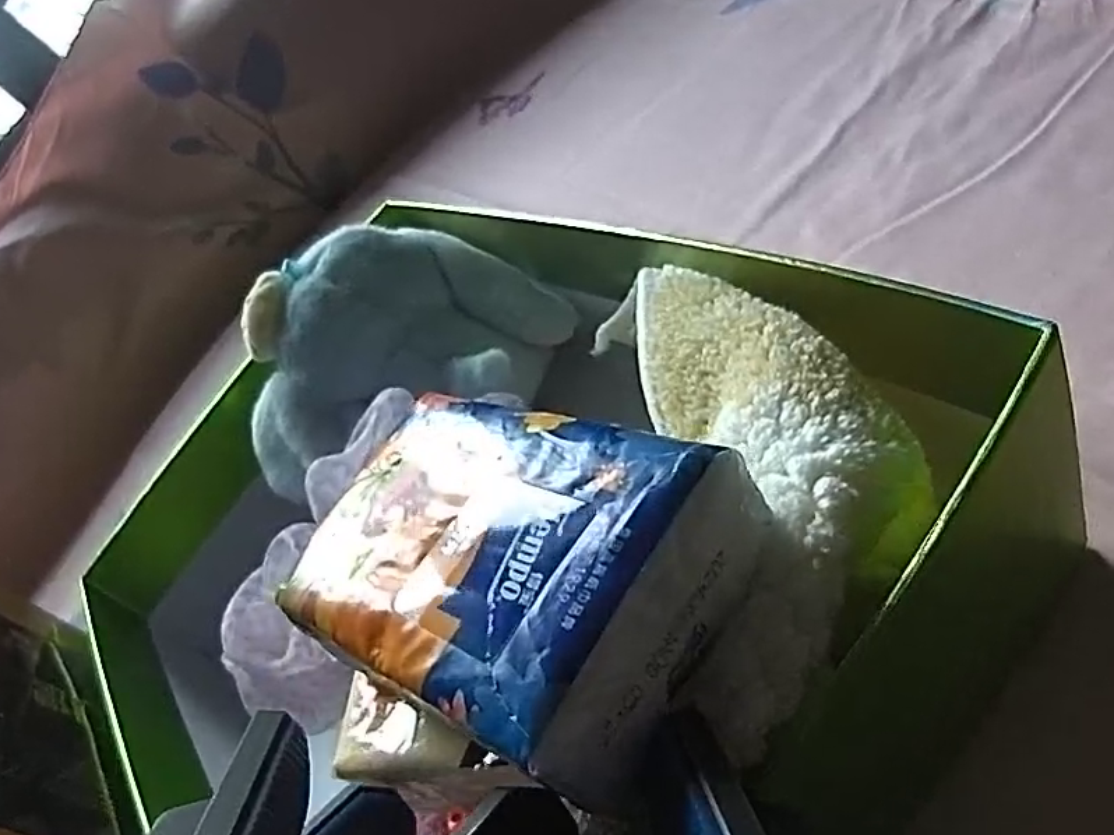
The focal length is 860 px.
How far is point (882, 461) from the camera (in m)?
0.124
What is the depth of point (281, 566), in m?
0.219
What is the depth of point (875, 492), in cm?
12.3
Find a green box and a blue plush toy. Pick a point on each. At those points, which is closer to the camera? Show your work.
Green box: pixel (979, 381), depth ≈ 14.4 cm
Blue plush toy: pixel (366, 312), depth ≈ 26.2 cm
Compare the depths: 14.4 < 26.2
Closer to the camera: green box
